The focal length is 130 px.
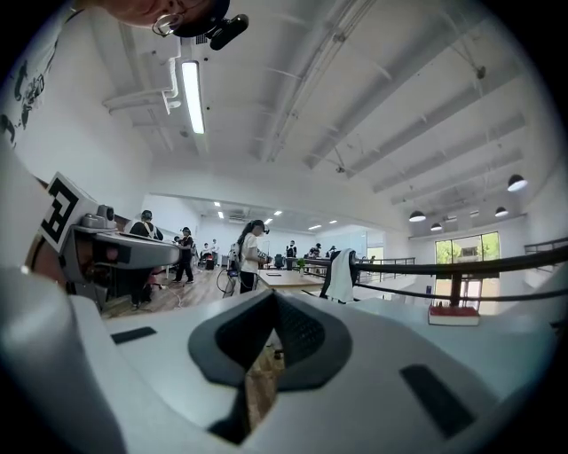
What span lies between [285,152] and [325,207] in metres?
1.87

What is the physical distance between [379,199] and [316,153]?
3308mm

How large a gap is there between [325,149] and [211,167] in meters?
2.83

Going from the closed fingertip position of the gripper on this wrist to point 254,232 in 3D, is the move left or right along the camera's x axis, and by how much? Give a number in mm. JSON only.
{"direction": "left", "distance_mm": 346}

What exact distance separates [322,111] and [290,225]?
159.55 inches

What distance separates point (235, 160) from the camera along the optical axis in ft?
10.36

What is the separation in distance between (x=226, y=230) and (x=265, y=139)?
4.12 meters

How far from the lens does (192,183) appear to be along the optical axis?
2.77 meters

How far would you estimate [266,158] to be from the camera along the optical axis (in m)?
3.15

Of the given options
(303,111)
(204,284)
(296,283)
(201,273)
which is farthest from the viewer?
(201,273)

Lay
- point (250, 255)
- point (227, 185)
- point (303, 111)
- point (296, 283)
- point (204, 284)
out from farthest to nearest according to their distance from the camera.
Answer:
point (204, 284) → point (227, 185) → point (303, 111) → point (250, 255) → point (296, 283)

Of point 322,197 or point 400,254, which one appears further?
point 400,254

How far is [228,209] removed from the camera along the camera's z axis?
5160 mm

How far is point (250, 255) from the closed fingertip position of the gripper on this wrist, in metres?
1.68

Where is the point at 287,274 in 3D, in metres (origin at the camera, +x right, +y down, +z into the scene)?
(0.134, 0.786, 2.058)

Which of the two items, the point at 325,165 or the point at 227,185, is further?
the point at 325,165

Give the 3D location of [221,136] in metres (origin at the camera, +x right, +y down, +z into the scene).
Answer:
(-1.293, -2.003, 2.564)

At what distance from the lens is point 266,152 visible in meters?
2.95

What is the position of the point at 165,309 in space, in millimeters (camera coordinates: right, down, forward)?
(-1825, 1353, 1551)

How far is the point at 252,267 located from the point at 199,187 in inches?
92.81

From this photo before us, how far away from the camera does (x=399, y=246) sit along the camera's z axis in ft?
14.75

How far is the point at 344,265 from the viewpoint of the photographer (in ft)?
3.66

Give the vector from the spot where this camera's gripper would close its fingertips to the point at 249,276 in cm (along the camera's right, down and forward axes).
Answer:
(-37.0, 61.4, 155.9)

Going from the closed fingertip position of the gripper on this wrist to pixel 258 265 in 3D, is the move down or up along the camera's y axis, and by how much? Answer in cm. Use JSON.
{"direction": "down", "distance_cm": 50.8}

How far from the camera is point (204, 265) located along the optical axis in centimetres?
531.9

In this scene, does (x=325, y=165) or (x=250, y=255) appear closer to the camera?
(x=250, y=255)

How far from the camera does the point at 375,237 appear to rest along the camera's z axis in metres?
4.67
